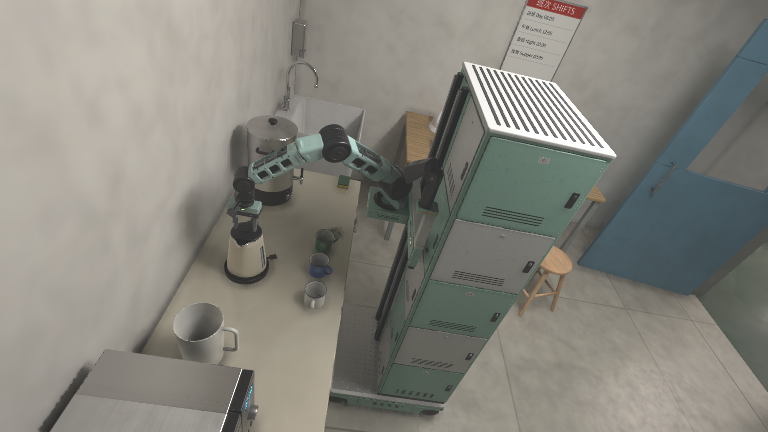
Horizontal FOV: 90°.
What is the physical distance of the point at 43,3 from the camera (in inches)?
27.02

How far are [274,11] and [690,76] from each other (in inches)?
123.53

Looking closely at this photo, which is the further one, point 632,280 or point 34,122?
point 632,280

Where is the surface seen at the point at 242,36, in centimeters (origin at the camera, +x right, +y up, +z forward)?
(-63.7, 80.8, 173.3)

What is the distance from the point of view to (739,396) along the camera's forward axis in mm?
2710

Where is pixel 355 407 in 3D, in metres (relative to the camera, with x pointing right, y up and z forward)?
(-0.155, -1.043, 2.095)

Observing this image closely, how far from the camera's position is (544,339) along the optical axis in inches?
107.48

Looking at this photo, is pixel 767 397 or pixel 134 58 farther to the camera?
pixel 767 397

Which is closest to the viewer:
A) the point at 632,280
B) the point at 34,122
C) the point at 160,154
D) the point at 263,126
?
the point at 34,122

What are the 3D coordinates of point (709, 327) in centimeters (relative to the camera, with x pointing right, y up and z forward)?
(270.2, -92.5, 319.4)

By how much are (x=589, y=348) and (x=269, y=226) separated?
2.386 m

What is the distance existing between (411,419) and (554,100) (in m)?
1.759

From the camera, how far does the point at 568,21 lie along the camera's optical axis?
279.5 centimetres

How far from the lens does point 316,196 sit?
83.85 inches

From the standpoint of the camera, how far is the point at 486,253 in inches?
52.11

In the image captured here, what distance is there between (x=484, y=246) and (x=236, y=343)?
2.909 feet

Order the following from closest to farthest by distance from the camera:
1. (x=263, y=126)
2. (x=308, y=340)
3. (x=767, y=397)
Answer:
1. (x=308, y=340)
2. (x=263, y=126)
3. (x=767, y=397)

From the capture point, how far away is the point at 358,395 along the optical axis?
1.989 meters

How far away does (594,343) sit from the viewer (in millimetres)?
2800

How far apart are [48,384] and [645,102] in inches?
154.75

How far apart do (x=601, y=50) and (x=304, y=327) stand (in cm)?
295.4

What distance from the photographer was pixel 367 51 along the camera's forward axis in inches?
117.67

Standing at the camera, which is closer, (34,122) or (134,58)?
(34,122)
